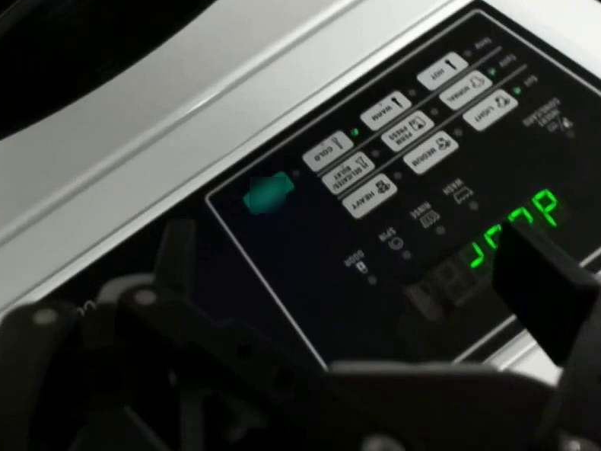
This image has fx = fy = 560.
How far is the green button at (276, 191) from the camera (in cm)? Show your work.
Actual span: about 2.4 cm
Endpoints: (243, 200), (294, 187)
Span in the image = sqrt((294 - 243)^2 + (200 - 187)^2) = 53 px
Distance from the camera = focal length * actual span / span in the image = 560 * 2.4 / 53 = 25.4 cm
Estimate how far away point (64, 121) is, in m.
0.329
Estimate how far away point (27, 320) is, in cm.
10.5
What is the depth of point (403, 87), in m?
0.269
